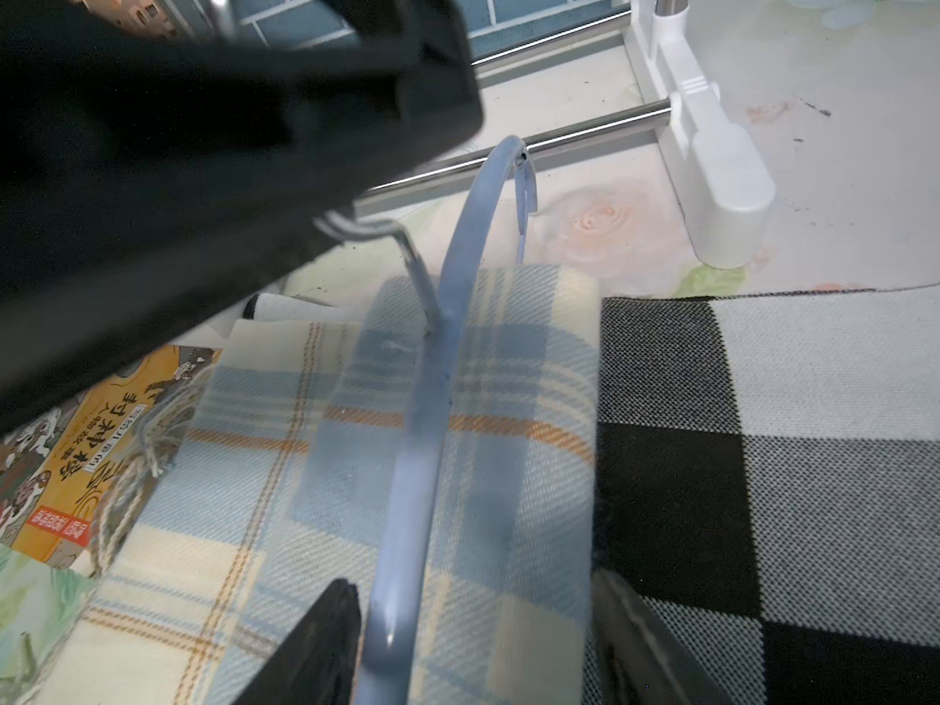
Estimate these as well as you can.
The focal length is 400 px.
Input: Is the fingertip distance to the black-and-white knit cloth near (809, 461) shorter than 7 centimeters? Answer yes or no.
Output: No
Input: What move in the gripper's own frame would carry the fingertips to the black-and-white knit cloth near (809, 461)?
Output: Right: 15.5 centimeters, down: 2.9 centimeters and forward: 8.2 centimeters
